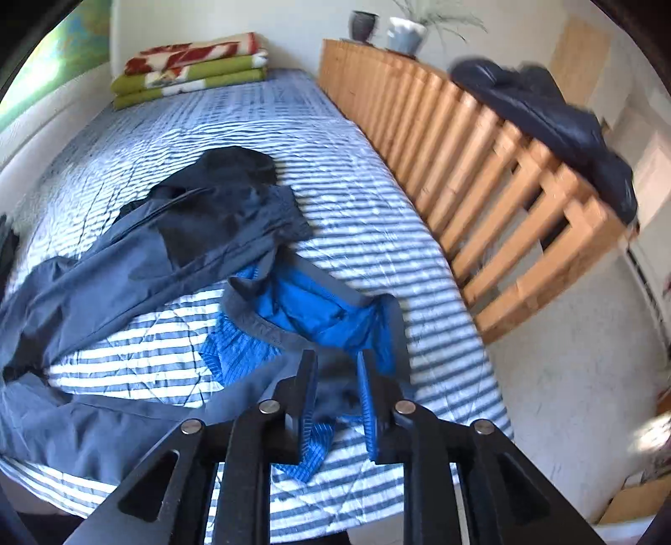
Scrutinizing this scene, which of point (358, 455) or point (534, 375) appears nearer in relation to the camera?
point (358, 455)

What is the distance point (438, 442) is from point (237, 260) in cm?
32.8

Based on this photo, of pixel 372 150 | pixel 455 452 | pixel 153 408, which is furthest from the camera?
pixel 372 150

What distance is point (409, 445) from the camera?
6.5 centimetres

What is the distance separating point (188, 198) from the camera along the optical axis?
0.346 m

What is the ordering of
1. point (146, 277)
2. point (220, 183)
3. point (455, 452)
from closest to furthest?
point (455, 452) → point (146, 277) → point (220, 183)

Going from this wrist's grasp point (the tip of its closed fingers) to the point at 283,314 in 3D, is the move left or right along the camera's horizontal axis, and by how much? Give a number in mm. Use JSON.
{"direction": "left", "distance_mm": 63}

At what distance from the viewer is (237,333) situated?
0.953 ft

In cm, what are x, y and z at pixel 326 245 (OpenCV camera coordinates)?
(-1.2, -7.3, 39.5)

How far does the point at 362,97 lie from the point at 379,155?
0.742 feet

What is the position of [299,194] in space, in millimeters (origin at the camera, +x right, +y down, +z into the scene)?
(-63, -180, 451)

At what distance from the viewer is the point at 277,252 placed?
1.168 ft

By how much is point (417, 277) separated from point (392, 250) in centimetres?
6.1

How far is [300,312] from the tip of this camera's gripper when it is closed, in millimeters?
202

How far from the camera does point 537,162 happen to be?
252 mm

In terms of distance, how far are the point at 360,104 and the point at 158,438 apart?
2.945ft

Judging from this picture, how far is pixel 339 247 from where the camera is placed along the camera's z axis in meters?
0.397

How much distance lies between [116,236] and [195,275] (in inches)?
6.27

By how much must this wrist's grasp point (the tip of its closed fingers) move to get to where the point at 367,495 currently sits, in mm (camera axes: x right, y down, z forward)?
(35, 186, 93)

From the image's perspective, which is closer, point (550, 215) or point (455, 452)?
point (455, 452)

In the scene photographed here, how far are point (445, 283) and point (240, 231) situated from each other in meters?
0.320

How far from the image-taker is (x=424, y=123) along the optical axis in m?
0.435

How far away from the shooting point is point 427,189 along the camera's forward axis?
0.481 meters

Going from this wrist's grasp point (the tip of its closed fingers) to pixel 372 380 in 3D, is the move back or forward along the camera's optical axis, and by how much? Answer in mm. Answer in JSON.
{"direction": "back", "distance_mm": 35}

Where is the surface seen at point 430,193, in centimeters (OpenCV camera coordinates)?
(19.5, -20.4, 47.9)

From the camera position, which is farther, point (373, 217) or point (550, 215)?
point (373, 217)

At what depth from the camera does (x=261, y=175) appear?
1.407ft
